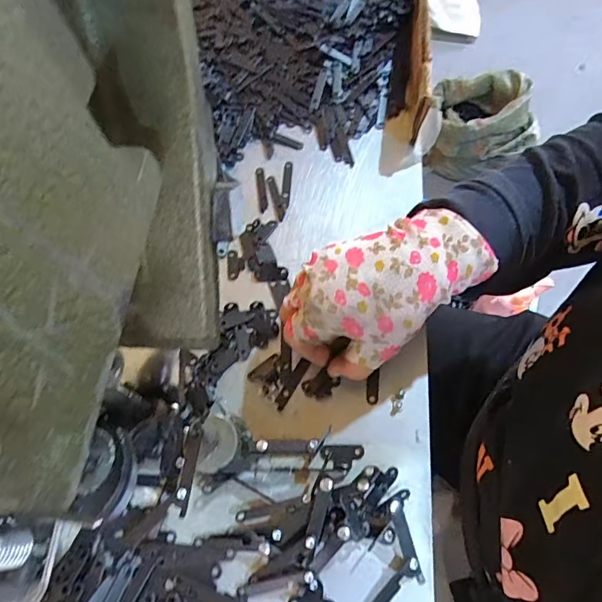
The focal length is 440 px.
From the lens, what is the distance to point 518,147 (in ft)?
4.049

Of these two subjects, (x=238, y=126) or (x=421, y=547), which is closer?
(x=421, y=547)

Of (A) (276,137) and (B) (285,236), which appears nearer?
(B) (285,236)

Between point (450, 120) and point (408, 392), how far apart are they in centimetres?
116.0

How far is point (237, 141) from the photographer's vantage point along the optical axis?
1.457 feet

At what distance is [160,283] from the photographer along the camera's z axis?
177mm

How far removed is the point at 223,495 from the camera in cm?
30.8

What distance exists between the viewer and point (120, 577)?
0.287m

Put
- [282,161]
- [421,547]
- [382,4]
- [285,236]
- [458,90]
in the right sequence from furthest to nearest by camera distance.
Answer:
[458,90]
[382,4]
[282,161]
[285,236]
[421,547]

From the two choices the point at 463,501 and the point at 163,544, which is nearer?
the point at 163,544

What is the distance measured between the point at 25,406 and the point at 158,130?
0.102 m

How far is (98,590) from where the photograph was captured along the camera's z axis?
0.283m

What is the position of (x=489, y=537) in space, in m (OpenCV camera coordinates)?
(0.159, 0.200, 0.373)

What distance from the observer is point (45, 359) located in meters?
0.086

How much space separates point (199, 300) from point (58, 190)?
94 millimetres

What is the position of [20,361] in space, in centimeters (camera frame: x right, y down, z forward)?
(-5.1, 1.1, 8.0)

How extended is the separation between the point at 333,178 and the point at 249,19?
241 millimetres

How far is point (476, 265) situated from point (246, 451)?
201mm

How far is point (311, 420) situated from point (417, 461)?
0.079m

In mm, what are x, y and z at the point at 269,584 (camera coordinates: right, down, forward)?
(-20, 178, 278)

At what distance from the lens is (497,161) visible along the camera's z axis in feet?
4.100

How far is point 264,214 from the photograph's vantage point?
407mm

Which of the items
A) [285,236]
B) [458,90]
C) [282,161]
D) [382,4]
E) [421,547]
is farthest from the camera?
[458,90]
